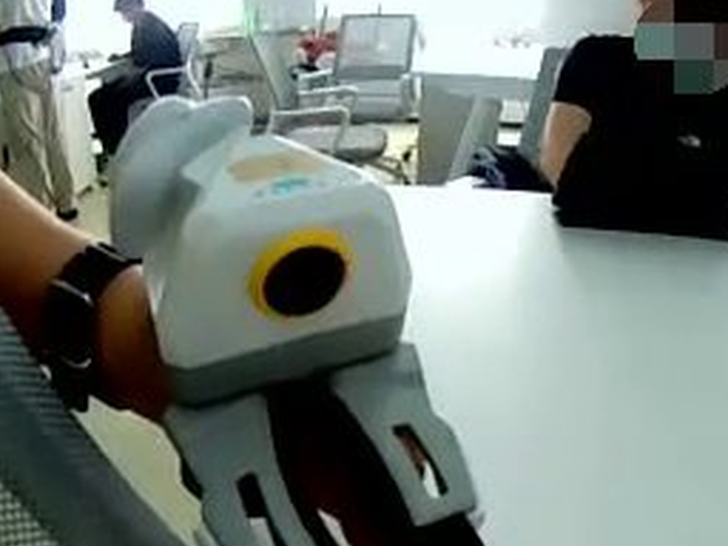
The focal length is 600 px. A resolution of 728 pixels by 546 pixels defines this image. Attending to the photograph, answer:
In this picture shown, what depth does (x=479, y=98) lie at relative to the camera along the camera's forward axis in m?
2.069

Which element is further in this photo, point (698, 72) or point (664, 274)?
point (698, 72)

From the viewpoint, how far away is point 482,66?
7.437 feet

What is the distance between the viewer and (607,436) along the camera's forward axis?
331 millimetres

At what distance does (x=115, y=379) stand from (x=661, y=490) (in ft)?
0.929

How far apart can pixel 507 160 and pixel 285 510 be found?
1.275m

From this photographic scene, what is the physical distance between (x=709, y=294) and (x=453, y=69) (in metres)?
1.859

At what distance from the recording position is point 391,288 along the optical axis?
0.576 ft

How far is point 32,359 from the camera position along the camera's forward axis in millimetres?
218

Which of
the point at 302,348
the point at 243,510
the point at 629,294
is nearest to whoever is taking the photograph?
the point at 243,510

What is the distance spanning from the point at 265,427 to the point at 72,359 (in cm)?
11.4

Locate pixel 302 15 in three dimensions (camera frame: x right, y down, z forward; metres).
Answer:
(-0.540, -2.001, 4.368)

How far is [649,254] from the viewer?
0.586 metres

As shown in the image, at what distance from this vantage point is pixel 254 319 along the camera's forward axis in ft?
0.521

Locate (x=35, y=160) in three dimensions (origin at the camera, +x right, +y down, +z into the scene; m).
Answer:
(-1.834, -0.671, 2.938)

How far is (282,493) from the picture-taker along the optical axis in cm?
15.6

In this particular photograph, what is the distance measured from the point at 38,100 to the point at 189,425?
3482 millimetres

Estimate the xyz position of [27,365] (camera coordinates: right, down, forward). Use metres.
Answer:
(-0.137, 0.031, 0.212)

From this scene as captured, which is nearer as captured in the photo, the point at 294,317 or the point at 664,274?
the point at 294,317

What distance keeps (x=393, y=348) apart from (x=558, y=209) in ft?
1.679

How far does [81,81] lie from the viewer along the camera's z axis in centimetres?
350.0

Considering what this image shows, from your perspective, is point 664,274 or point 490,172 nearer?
point 664,274

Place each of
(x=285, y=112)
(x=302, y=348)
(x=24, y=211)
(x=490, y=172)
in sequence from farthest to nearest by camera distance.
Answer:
1. (x=285, y=112)
2. (x=490, y=172)
3. (x=24, y=211)
4. (x=302, y=348)
